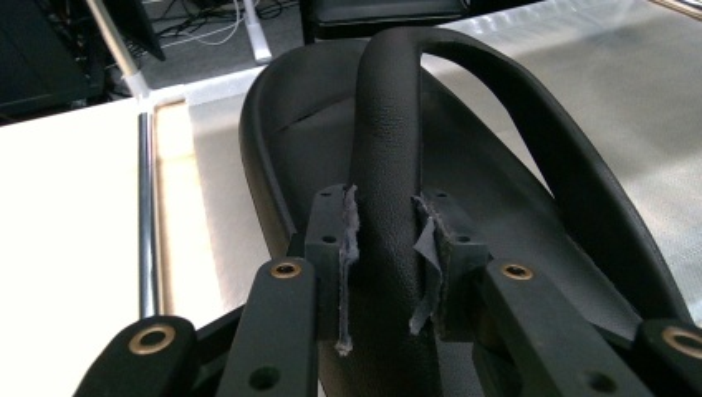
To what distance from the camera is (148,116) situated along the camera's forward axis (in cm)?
24.3

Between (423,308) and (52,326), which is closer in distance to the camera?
(423,308)

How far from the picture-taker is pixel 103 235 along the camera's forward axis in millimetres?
186

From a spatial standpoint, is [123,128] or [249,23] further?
[249,23]

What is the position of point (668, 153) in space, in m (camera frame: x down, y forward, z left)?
(-0.029, 0.228, -0.203)

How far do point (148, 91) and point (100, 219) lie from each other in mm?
106

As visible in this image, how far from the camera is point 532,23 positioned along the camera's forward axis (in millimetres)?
355

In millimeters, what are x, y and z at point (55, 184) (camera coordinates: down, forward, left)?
(-8, 211, 175)

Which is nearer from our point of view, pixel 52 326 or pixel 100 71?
pixel 52 326

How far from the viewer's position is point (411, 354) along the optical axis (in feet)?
0.257

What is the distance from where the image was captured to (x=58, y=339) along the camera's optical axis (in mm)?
151

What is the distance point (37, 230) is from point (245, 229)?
0.111m

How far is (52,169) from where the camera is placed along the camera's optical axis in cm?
21.9

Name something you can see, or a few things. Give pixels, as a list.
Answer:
- grained arched strap (389,166)

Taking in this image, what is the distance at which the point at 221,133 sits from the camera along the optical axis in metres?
0.240

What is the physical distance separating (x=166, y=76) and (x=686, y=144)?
1.624 meters

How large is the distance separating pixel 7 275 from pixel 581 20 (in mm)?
489

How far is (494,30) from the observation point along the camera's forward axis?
0.344 meters
